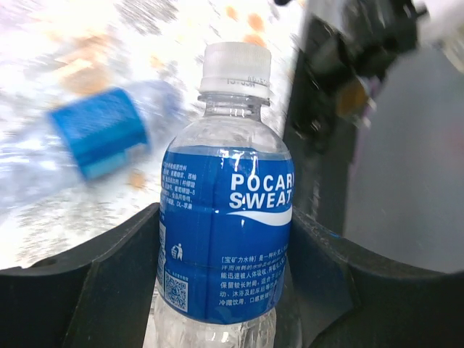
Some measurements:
Q: Suppose a haze effect is added that grows stronger toward the top of the picture; which of the white cap at 235,67 or the Pocari bottle at 228,179 looks hazier?
A: the white cap
Q: Plotting raw top-origin pixel (x, y) centers on a standard y-up chart, which point sits nearer the chart's top, the white cap at 235,67 or the Pocari bottle at 228,179?
A: the Pocari bottle
